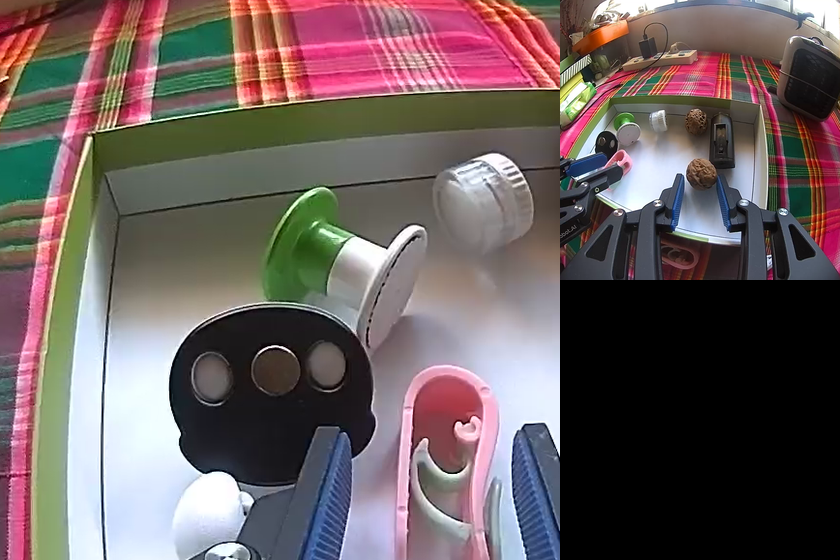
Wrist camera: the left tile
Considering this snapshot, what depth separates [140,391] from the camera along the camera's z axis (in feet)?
0.505

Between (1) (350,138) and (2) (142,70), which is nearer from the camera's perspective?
(1) (350,138)

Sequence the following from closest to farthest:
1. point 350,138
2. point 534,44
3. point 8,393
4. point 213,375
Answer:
point 213,375 → point 8,393 → point 350,138 → point 534,44

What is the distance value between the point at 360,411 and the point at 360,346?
0.015 meters

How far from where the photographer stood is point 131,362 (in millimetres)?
160

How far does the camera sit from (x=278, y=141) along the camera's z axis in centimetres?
18.1

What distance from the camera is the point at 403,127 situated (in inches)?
7.06

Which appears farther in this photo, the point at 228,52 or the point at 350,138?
the point at 228,52

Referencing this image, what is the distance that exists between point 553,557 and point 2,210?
0.208 metres

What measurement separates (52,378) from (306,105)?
10.5cm

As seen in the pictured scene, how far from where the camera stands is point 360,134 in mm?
181

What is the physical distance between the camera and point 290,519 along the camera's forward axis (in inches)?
3.52

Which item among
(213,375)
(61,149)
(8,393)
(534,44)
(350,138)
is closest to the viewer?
(213,375)

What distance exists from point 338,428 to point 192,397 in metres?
0.034

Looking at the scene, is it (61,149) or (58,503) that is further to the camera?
(61,149)

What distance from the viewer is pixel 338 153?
0.608ft

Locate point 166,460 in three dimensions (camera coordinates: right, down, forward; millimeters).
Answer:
(-30, 43, 141)

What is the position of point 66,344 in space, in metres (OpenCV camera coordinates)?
(-0.051, 0.015, 0.134)

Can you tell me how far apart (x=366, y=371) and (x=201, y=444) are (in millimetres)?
41

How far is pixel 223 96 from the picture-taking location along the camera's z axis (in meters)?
0.238

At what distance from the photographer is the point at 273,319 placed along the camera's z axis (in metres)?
0.133

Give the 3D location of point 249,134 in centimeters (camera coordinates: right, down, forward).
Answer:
(-1.0, -4.4, 17.8)

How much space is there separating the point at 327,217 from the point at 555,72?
0.165 m
